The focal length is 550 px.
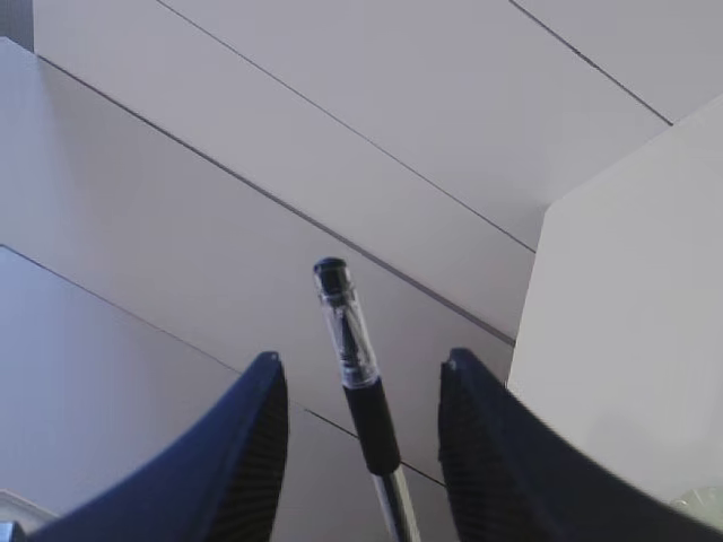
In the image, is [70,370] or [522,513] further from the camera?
[70,370]

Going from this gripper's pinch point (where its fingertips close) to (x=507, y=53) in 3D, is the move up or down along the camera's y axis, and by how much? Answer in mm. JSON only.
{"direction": "up", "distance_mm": 347}

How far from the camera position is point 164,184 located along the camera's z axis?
4.701ft

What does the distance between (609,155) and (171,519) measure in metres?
1.061

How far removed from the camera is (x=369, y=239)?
1498 millimetres

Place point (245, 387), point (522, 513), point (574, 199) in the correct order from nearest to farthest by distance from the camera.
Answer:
point (522, 513), point (245, 387), point (574, 199)

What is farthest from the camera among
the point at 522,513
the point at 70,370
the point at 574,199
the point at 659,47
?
the point at 70,370

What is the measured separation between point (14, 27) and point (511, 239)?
1.302 metres

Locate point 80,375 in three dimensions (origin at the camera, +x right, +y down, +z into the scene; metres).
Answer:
(-0.632, 0.281, 1.247)

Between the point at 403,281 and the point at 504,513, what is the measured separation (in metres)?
1.514

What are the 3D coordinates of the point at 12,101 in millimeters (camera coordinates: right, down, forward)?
(-866, -367, 1378)

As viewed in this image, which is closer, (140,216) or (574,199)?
(574,199)

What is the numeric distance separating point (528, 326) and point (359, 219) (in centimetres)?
60.0

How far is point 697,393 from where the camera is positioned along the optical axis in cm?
59.3

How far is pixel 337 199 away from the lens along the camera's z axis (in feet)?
4.609

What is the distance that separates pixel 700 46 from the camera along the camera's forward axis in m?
0.788

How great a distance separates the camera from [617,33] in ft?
2.687

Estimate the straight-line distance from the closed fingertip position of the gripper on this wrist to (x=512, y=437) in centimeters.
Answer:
4.5

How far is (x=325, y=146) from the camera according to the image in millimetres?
1265

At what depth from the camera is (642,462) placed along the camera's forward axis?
1.995ft

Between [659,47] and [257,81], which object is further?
[257,81]

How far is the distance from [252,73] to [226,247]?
1.542 ft

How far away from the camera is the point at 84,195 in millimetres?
1373

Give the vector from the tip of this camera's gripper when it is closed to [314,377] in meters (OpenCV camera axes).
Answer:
(-0.125, 0.301, 1.293)

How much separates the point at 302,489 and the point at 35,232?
0.879 metres

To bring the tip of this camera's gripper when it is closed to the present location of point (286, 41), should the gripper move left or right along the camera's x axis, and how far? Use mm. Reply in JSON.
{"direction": "left", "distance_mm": 148}

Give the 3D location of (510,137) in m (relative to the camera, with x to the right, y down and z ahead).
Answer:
(0.276, -0.213, 1.049)
